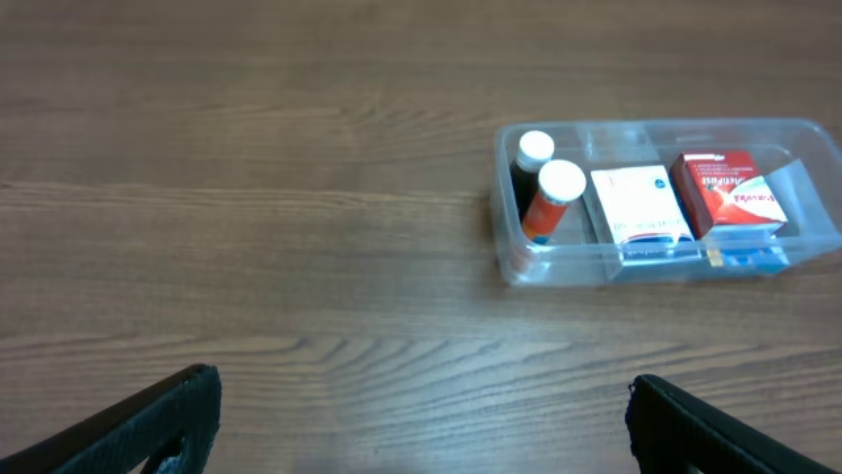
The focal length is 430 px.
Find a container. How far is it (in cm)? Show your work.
Pixel: (791, 145)
Edges: (664, 120), (668, 280)
Apparent span = √((668 − 664)² + (280 − 120)²) = 160 px
Physical span ≈ 15.4 cm
Depth = focal length × physical span / apparent span = 430 × 15.4 / 160 = 41.4 cm
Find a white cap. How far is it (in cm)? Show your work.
Pixel: (562, 182)
Edges: (545, 165), (576, 196)
Apparent span = √((576 − 545)² + (196 − 165)²) = 44 px
Physical span ≈ 3.3 cm
Depth = focal length × physical span / apparent span = 430 × 3.3 / 44 = 32.2 cm
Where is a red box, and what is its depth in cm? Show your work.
Pixel: (732, 206)
Edges: (710, 152), (744, 235)
Apparent span = √((744 − 710)² + (235 − 152)²) = 90 px
Physical span ≈ 9.0 cm
Depth = focal length × physical span / apparent span = 430 × 9.0 / 90 = 43.0 cm
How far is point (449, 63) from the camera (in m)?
0.566
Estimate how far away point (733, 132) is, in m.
0.406
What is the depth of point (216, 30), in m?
0.580
